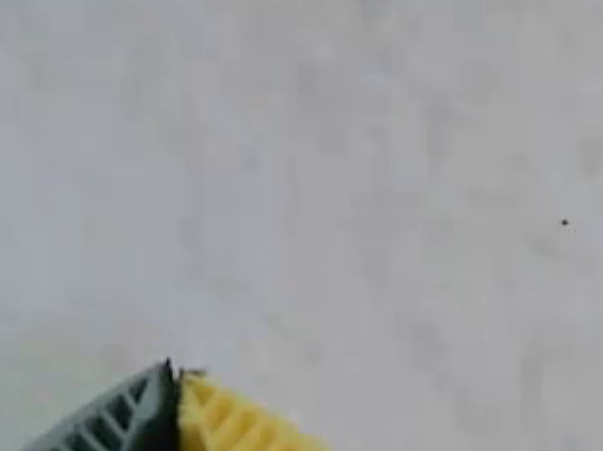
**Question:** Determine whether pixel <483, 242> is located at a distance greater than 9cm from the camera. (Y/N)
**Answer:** Y.

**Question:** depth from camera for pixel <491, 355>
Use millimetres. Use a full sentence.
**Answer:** The range from the camera to pixel <491, 355> is 144mm.

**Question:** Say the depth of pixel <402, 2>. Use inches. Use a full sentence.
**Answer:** Pixel <402, 2> sits 6.1in from the camera.

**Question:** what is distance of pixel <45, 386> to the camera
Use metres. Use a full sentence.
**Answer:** The range from the camera to pixel <45, 386> is 0.140m.

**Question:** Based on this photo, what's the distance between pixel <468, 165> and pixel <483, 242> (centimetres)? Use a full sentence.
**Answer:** Between pixel <468, 165> and pixel <483, 242>, the distance is 1.3cm.

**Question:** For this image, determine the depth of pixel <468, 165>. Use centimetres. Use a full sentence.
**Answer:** Pixel <468, 165> is at a depth of 15.0cm.

